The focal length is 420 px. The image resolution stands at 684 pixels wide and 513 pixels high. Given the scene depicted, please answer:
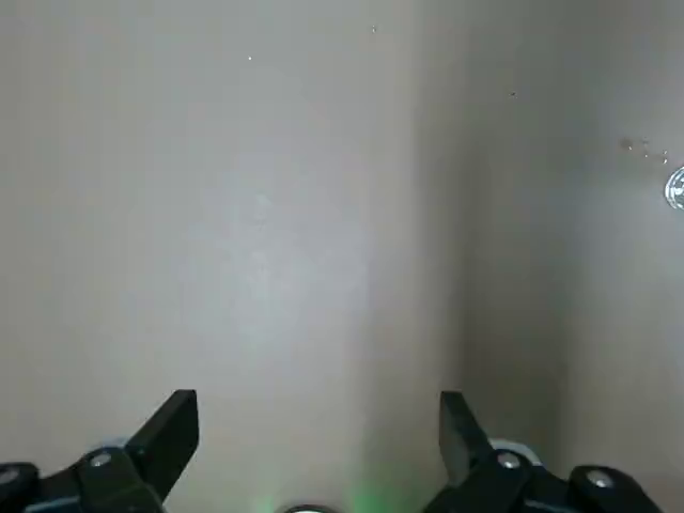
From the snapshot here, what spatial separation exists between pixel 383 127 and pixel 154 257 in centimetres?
36.6

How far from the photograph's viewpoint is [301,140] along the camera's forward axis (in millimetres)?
542

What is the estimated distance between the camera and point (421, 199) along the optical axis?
555 mm

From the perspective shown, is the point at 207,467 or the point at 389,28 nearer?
the point at 389,28

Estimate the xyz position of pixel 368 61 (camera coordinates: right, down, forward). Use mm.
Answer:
(30, -251, 515)

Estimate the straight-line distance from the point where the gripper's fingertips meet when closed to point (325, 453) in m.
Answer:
0.565

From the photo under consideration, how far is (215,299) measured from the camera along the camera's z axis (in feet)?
1.977

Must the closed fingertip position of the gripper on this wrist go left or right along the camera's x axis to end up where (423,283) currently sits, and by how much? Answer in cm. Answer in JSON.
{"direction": "right", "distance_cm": 12.0}

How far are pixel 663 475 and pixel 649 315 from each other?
10.74 inches

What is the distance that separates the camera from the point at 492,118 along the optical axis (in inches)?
20.69

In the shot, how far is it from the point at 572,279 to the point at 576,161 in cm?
16.0

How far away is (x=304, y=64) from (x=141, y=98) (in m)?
0.218

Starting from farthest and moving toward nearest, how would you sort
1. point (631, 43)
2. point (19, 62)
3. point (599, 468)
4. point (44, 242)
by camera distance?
point (44, 242) → point (19, 62) → point (631, 43) → point (599, 468)

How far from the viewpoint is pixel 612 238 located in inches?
21.93

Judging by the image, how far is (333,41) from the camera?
20.11 inches

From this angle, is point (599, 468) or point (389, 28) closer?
point (599, 468)

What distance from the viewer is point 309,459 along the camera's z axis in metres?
0.664

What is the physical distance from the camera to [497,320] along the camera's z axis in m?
0.592

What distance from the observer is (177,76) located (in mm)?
529

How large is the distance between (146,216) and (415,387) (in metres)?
0.461

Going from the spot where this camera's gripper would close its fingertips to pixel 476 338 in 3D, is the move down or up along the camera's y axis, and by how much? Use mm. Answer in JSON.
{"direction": "down", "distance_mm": 59}

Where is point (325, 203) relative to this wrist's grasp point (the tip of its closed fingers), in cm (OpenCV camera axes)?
(-1.7, -13.0, 40.5)

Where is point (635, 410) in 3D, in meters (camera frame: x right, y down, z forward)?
(0.439, 0.224, 0.619)

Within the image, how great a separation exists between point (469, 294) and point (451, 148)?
0.203m

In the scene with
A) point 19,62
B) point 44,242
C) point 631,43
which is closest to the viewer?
point 631,43

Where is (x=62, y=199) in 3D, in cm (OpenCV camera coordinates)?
(-39.3, -8.8, 57.4)

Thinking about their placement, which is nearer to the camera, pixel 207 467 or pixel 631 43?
pixel 631 43
